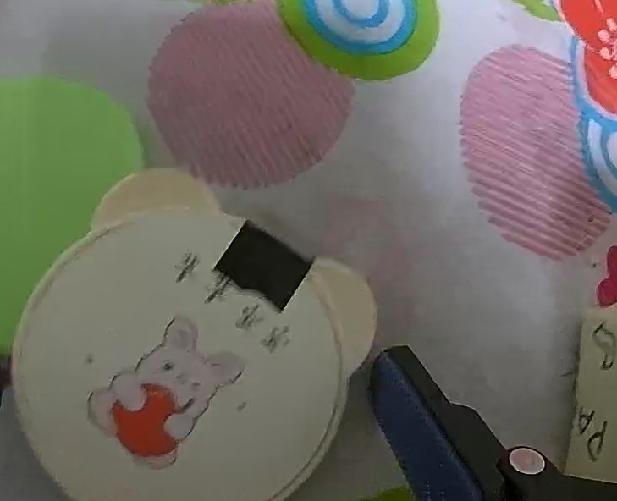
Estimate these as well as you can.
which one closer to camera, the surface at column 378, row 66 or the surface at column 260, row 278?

The surface at column 260, row 278.

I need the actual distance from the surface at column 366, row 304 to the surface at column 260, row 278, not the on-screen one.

2.6cm.

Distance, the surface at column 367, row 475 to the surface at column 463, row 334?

4.2cm.

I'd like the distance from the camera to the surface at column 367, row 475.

12.1cm.

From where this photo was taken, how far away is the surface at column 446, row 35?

14.4cm.

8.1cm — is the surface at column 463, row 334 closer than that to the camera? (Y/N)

N.

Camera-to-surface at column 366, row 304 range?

12.0cm.

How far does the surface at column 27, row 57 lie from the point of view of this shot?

12.6cm.

